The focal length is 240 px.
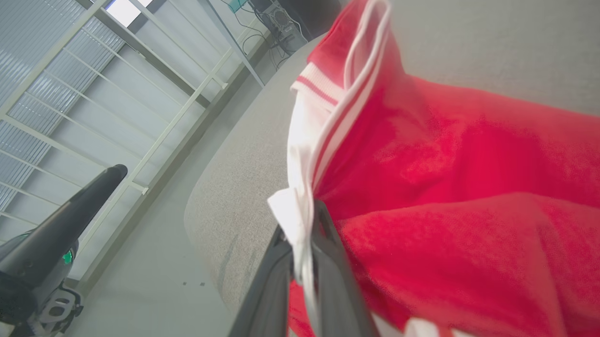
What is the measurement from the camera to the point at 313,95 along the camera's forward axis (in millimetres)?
124

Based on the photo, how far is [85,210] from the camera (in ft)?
0.47

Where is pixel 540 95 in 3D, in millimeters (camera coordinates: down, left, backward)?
(-44, -145, -139)

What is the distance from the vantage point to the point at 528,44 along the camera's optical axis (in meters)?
0.17

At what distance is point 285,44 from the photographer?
132.8 cm

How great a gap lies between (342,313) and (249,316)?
23mm

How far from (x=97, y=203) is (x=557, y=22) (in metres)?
0.34

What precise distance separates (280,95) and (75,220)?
0.35m

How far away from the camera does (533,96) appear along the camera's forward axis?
5.56 inches

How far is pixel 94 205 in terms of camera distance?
0.15 meters

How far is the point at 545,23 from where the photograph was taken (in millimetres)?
168

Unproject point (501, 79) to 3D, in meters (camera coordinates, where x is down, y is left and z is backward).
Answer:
(-0.062, -0.141, -0.165)

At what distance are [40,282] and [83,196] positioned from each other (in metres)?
0.05

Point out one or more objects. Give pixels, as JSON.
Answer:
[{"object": "red garment", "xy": [475, 188]}]

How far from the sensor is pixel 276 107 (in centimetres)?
41.4
